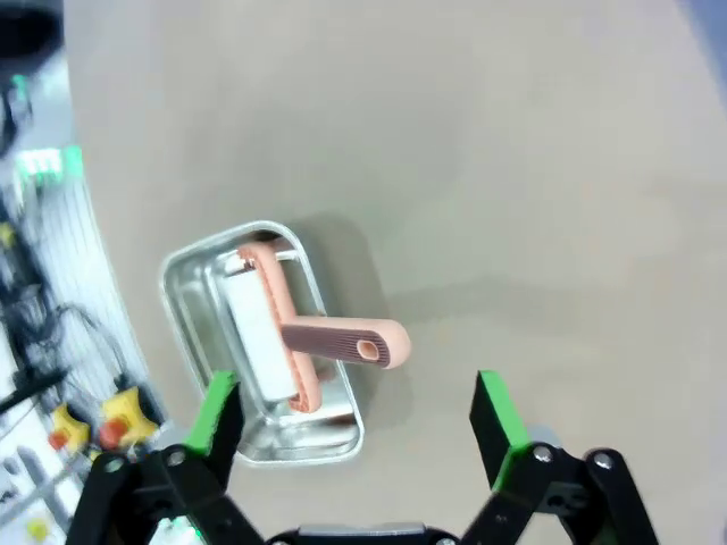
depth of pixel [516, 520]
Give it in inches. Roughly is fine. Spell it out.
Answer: Three inches
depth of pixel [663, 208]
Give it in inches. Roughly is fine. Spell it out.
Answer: Ten inches
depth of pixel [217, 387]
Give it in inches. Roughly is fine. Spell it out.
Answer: Five inches
